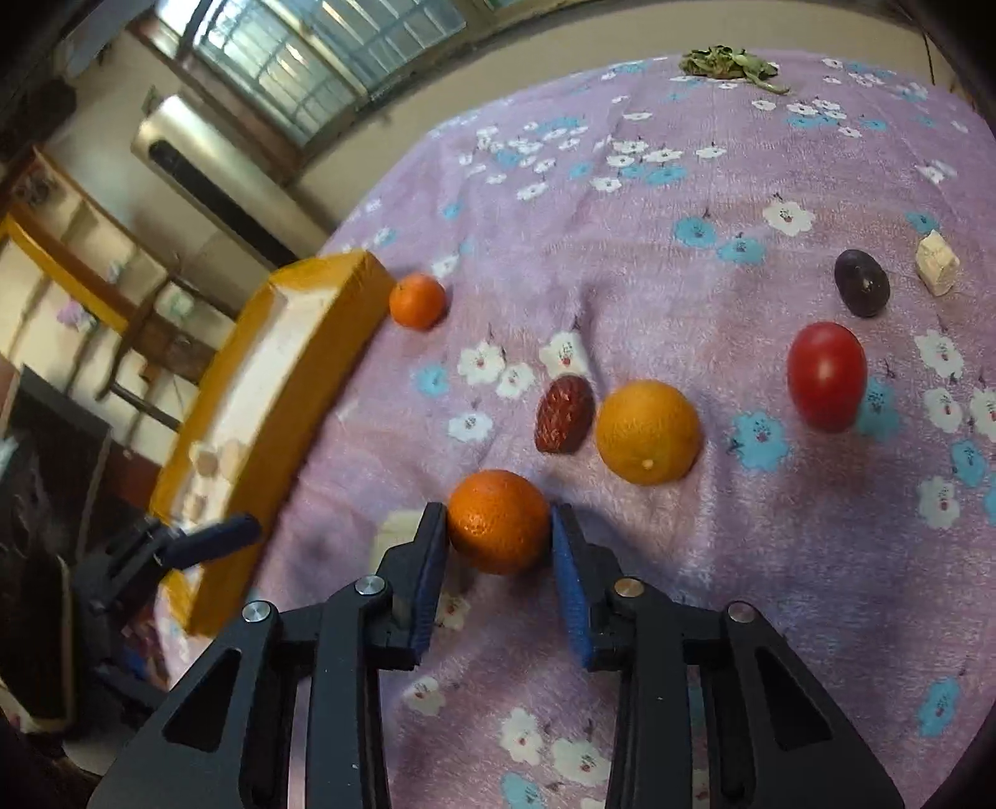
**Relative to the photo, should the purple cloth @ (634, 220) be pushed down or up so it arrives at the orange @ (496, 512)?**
Down.

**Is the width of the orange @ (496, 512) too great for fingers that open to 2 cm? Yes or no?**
Yes.

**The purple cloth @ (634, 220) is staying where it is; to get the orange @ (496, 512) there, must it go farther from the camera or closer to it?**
Farther.

